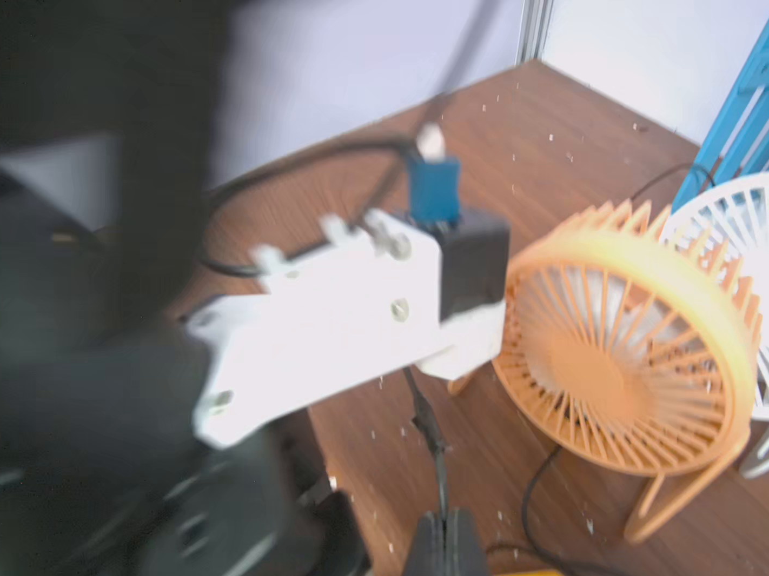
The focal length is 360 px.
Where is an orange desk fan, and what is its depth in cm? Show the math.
Position in the image: (624, 363)
Endpoints: (548, 235), (734, 460)
Apparent size = √((734 − 548)² + (460 − 235)²) = 292 px
True size ≈ 12.5 cm
Distance from the camera = focal length × true size / apparent size = 360 × 12.5 / 292 = 15.4 cm
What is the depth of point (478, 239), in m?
0.106
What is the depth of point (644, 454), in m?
0.189
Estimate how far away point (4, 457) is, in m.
0.061
